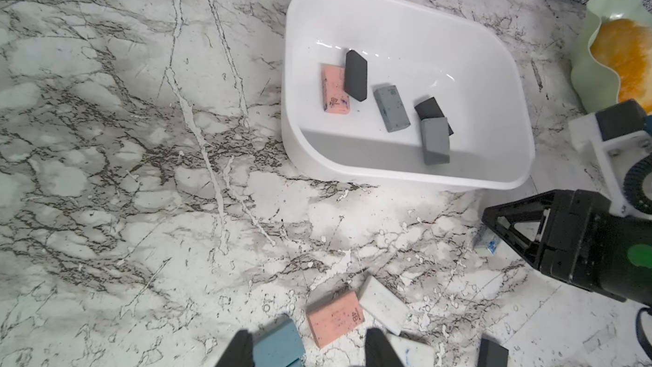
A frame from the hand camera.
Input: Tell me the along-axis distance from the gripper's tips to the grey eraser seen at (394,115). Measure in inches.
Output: 9
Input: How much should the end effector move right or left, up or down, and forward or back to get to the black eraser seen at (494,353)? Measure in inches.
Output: right by 7; down by 7; forward by 5
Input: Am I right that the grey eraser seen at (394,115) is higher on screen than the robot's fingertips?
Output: yes
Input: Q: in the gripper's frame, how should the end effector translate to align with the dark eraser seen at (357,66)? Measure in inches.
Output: right by 2; up by 1
